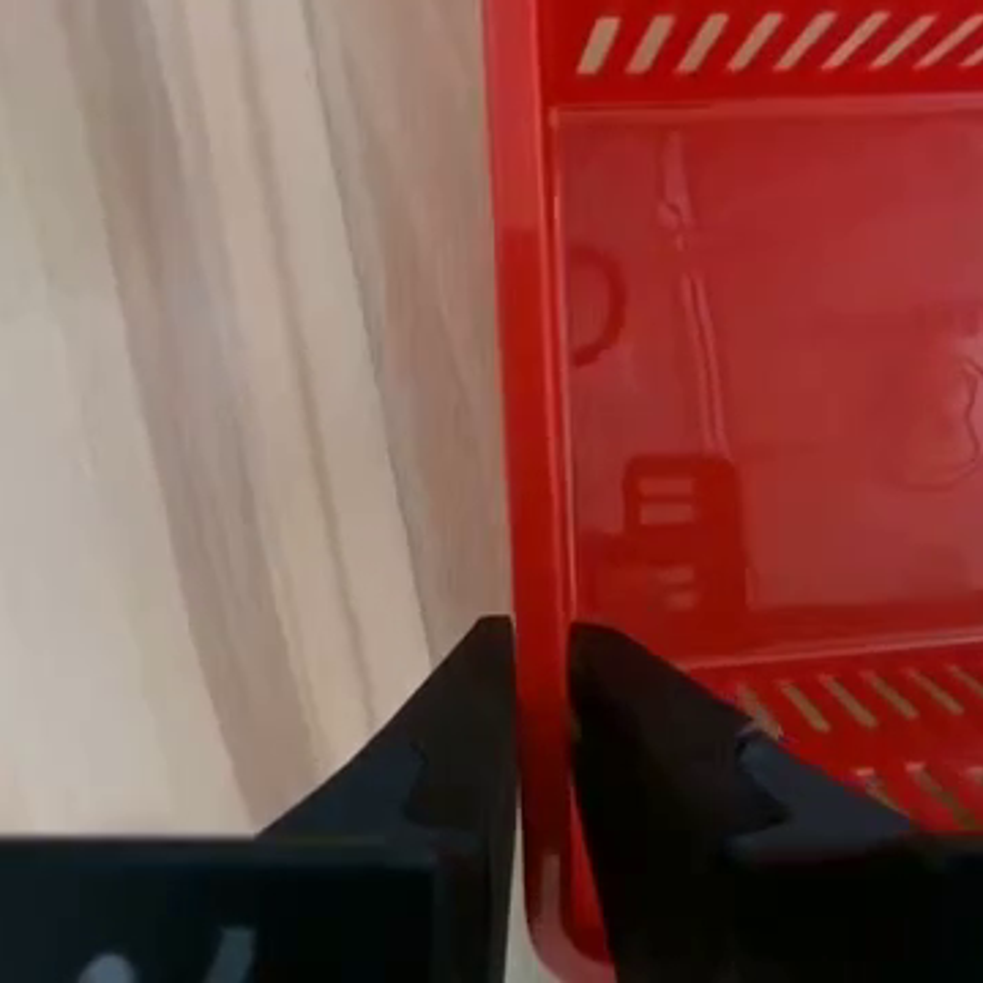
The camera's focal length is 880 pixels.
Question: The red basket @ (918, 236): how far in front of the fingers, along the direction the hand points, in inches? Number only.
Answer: 5.8

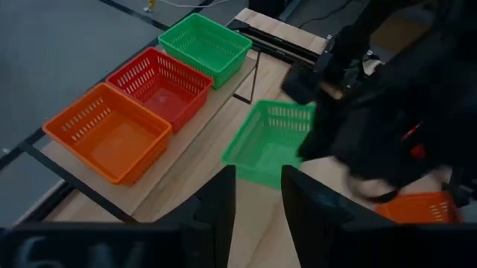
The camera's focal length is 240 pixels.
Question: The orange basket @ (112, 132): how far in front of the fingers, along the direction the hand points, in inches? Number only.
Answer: 11.3

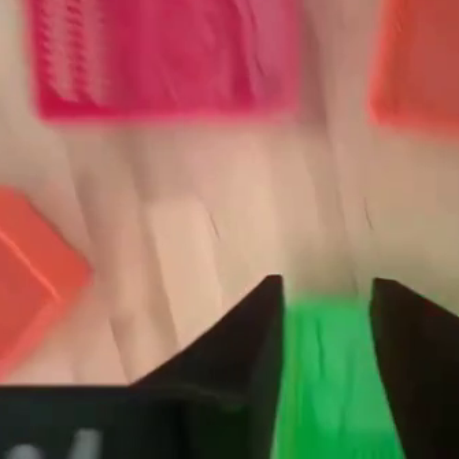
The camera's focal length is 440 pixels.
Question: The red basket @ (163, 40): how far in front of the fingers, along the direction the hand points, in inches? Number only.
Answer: 8.4

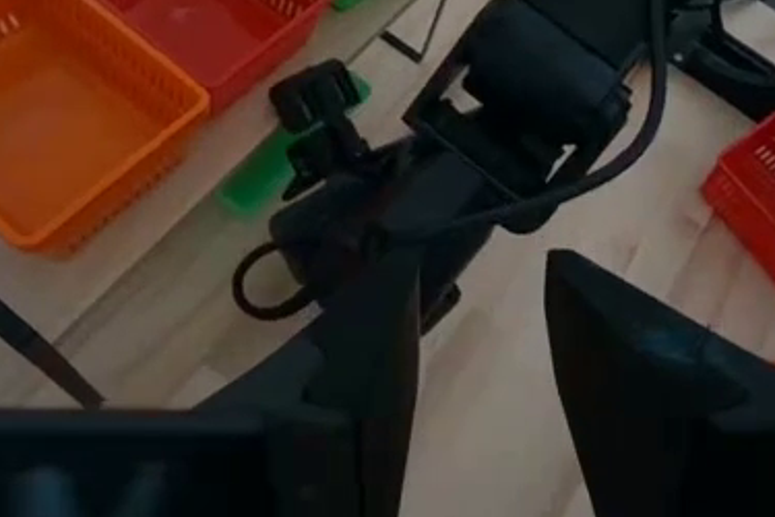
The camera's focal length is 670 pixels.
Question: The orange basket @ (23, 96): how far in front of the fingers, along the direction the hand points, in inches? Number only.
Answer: 10.7

